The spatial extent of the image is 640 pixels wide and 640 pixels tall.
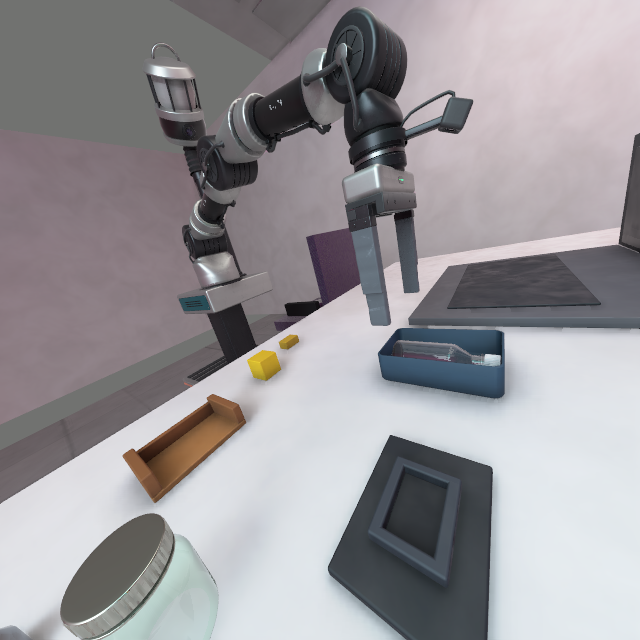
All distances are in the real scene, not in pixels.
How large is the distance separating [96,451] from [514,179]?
2707mm

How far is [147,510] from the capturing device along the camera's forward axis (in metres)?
0.244

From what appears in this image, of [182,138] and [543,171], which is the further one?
[543,171]

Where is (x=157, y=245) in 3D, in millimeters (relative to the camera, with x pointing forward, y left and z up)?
(3622, 2559, 1173)

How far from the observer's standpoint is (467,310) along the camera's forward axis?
0.475m

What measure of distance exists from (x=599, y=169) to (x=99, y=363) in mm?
5353

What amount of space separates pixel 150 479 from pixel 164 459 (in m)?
0.057

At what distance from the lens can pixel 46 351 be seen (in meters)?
2.740

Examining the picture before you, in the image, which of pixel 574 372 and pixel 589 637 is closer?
pixel 589 637

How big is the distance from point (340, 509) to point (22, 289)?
13.715 feet

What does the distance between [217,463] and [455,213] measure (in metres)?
2.549

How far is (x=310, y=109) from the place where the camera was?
294 mm

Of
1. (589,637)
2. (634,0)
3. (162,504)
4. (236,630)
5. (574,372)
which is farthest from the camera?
(634,0)

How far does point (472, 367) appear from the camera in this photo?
26.8 centimetres

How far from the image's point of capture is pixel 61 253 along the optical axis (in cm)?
283.2

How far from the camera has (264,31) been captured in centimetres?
216.6

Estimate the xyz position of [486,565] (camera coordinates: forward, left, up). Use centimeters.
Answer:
(14.3, -10.3, -15.3)

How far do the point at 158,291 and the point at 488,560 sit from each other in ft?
14.523

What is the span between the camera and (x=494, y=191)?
1.897 metres

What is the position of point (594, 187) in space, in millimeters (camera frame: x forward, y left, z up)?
(1600, -1909, 922)

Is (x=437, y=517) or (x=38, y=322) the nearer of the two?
(x=437, y=517)

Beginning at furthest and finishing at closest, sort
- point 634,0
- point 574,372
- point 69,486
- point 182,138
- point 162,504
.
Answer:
point 634,0, point 182,138, point 69,486, point 574,372, point 162,504

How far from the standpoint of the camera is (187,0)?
1.769 meters
